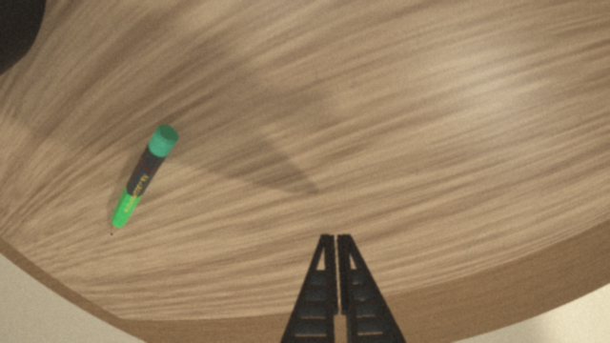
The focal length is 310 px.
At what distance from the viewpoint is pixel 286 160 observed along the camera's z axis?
12.0 cm

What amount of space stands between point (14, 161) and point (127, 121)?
0.10 metres

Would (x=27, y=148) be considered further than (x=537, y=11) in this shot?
Yes

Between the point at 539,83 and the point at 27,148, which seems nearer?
the point at 539,83

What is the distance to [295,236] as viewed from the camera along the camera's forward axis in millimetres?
156

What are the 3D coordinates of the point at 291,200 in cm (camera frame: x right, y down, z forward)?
(-0.6, 1.3, 13.6)

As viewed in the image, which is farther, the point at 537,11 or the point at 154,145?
the point at 154,145

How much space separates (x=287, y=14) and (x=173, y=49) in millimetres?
38

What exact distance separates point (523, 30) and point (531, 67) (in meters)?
0.01

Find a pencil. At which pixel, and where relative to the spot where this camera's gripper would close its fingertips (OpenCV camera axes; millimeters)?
(143,173), offset (-79, -25, -7)

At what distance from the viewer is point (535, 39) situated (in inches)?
3.04

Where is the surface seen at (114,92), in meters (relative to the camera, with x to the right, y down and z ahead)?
(-0.072, -0.030, 0.098)

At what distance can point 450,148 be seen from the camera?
11.2cm

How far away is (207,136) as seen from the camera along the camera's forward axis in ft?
0.37

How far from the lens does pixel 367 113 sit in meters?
0.10

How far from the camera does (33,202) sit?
15.2 cm

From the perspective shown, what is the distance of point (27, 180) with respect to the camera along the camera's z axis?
136 millimetres

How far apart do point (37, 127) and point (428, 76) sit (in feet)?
0.56
